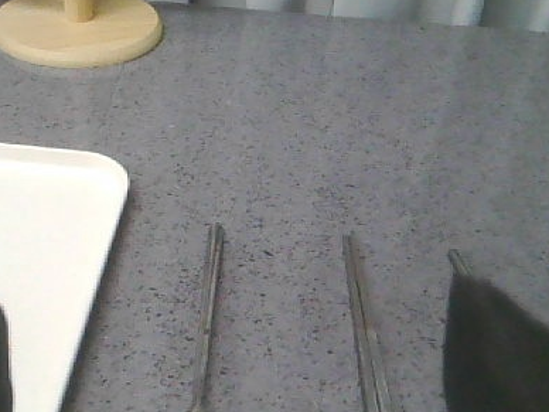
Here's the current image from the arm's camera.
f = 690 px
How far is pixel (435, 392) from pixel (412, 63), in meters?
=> Approximately 0.35 m
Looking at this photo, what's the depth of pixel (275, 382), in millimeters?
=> Approximately 338 mm
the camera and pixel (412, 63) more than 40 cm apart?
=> Yep
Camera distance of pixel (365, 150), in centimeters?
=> Approximately 50 cm
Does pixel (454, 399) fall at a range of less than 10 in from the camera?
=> Yep
